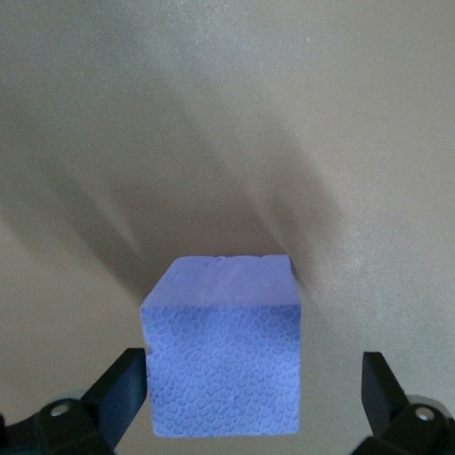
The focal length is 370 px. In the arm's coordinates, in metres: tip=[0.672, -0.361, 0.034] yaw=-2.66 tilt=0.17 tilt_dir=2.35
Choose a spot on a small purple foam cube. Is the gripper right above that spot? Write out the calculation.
Small purple foam cube: pixel (224, 346)
Where the gripper would land: (254, 370)
Error right in the picture ≈ -0.011 m
Error up in the picture ≈ 0.025 m
Picture right, in the arm's axes = (cos(yaw), sin(yaw)) = (cos(-2.66), sin(-2.66)) = (-0.886, -0.463)
Picture up, in the arm's axes = (-sin(yaw), cos(yaw)) = (0.463, -0.886)
Move = error right × picture right + error up × picture up = -0.011 × (-0.886, -0.463) + 0.025 × (0.463, -0.886) = (0.021, -0.017) m
Target = tip + move = (0.672, -0.361) + (0.021, -0.017) = (0.693, -0.378) m
Distance to move = √(0.021² + (-0.017)²) = 0.027 m
Lined up (within 0.02 m)? 0.027 ≥ 0.02, so no
